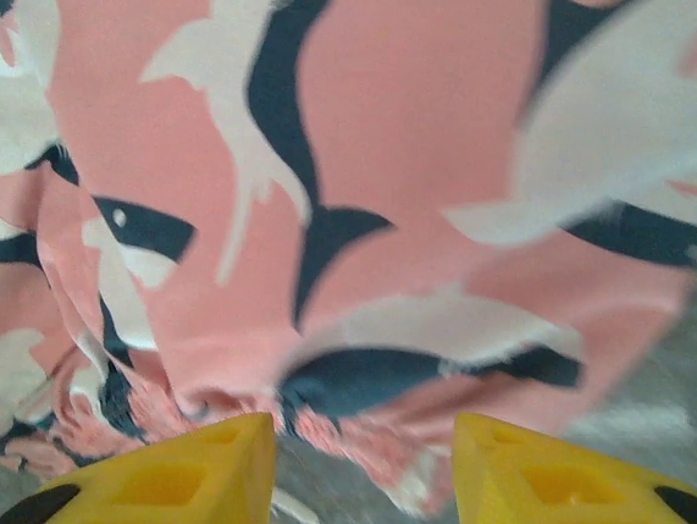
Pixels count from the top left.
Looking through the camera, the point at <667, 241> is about 13.4 cm away.
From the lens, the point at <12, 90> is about 22.7 cm away.
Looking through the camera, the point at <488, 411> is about 16.6 cm away.
